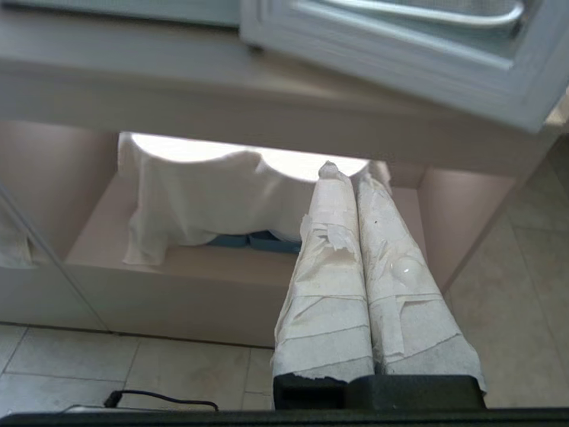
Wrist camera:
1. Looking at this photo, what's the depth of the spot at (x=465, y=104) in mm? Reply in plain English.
Measured from the camera, the spot at (x=465, y=104) is 411 mm away.
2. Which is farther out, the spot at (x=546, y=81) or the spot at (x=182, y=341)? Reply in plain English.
Seen from the camera, of the spot at (x=546, y=81) and the spot at (x=182, y=341) the further one is the spot at (x=182, y=341).
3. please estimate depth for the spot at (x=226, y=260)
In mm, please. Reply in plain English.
From the lens, the spot at (x=226, y=260) is about 890 mm away.
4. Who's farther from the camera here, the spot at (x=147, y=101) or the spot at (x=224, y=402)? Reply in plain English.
Measured from the camera, the farther of the spot at (x=147, y=101) and the spot at (x=224, y=402) is the spot at (x=224, y=402).
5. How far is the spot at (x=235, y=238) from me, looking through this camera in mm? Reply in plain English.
The spot at (x=235, y=238) has a depth from the camera of 893 mm.
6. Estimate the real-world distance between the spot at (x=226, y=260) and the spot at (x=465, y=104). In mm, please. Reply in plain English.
Between the spot at (x=226, y=260) and the spot at (x=465, y=104), the distance is 626 mm.
